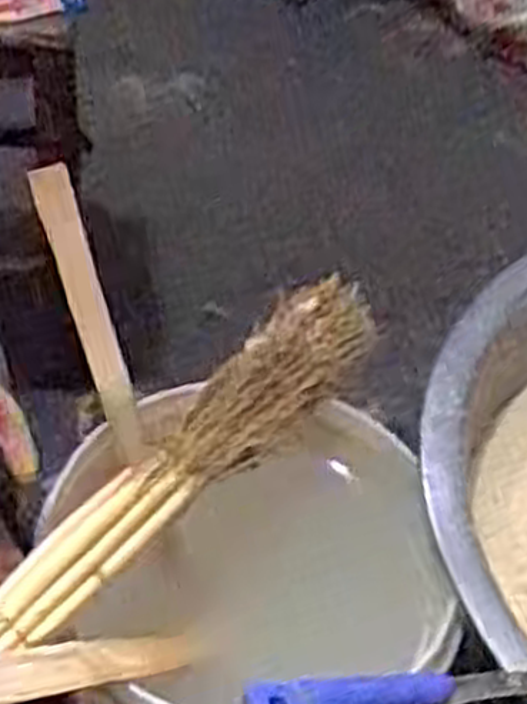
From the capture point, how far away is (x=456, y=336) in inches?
31.05

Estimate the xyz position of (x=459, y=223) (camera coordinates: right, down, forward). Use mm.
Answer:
(307, -199, 1840)

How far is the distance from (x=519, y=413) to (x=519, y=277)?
10.0 centimetres

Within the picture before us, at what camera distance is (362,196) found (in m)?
1.93

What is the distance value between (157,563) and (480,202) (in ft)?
3.90

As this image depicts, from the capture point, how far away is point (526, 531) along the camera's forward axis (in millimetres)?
787

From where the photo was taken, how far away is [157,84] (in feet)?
5.99

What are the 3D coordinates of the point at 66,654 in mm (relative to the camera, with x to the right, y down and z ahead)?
(-102, 156, 561)

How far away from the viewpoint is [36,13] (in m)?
0.97

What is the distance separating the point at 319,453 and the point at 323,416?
0.03 m

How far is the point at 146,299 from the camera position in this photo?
72.65 inches

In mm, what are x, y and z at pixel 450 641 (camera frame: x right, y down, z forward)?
(109, 169, 651)

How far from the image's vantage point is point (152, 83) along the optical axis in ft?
5.96

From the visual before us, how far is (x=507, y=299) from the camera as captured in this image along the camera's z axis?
821 millimetres

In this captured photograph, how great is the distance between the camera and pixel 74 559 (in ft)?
1.97
